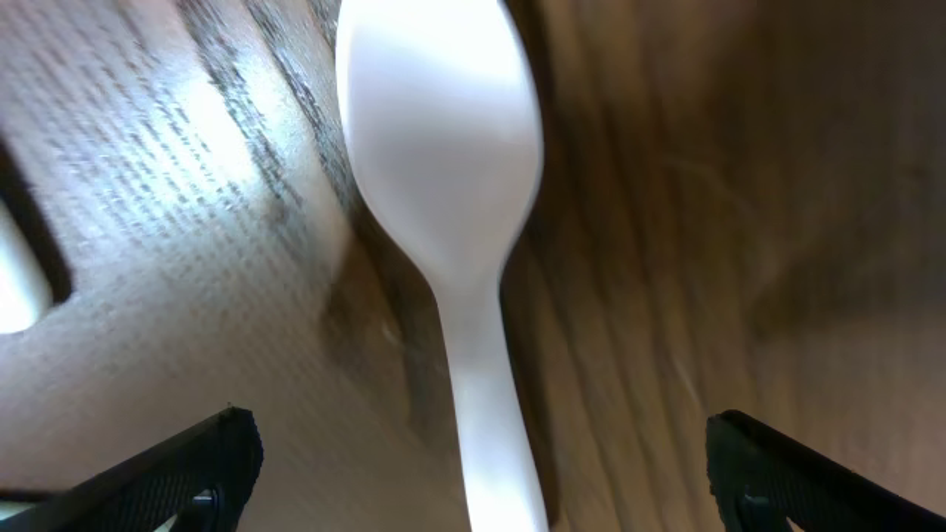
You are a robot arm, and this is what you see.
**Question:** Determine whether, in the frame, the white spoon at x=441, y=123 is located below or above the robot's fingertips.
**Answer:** Above.

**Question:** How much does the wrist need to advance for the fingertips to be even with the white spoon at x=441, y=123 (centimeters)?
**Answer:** Approximately 1.9 centimeters.

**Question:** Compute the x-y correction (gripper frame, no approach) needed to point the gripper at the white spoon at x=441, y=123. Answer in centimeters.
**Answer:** Left 0.5 centimeters; up 5.7 centimeters.

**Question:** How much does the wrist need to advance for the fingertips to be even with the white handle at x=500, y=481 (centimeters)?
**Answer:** Approximately 2.1 centimeters.

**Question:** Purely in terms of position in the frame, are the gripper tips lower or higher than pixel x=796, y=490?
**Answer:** Higher.

